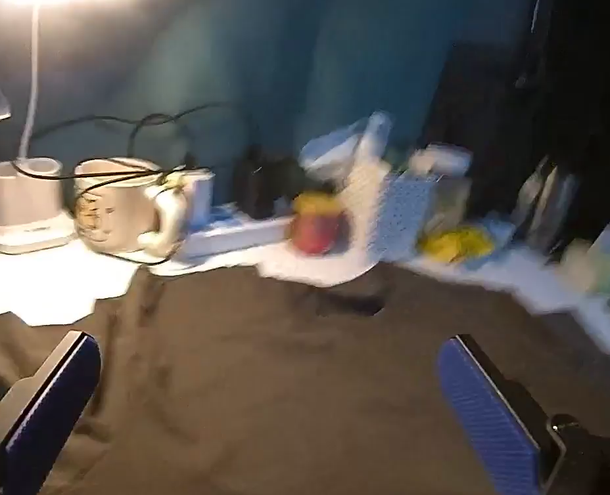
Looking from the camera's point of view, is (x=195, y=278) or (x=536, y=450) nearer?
(x=536, y=450)

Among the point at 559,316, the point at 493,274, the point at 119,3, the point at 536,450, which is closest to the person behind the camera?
the point at 536,450

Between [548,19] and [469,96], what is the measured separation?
0.246 meters

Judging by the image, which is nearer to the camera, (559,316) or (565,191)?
(559,316)

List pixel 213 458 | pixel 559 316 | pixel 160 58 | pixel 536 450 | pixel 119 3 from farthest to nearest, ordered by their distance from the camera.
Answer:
pixel 559 316 > pixel 160 58 > pixel 119 3 > pixel 213 458 > pixel 536 450

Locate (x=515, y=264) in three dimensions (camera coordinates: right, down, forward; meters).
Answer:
(0.337, 0.031, 0.587)

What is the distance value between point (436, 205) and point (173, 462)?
43.8cm

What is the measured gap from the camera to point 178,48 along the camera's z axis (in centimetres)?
37.5

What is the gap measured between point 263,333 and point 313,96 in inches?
11.41

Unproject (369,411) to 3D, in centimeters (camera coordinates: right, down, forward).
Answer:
(5.0, 12.3, 28.5)

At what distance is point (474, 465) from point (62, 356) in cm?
28.0

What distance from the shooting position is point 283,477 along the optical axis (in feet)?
0.720

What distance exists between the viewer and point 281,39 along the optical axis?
0.405 metres

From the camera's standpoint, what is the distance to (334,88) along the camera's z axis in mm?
465

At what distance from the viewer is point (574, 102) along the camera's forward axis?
658mm

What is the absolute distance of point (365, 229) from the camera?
48.3cm

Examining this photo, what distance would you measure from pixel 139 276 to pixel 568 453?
13.21 inches

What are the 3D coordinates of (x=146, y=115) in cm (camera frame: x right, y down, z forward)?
(-17.9, -14.9, 41.6)

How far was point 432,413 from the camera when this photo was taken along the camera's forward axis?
0.292 metres

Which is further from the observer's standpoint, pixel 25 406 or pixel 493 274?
pixel 493 274

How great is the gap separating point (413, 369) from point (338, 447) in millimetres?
115

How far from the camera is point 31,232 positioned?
362 mm

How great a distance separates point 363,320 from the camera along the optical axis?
0.387m
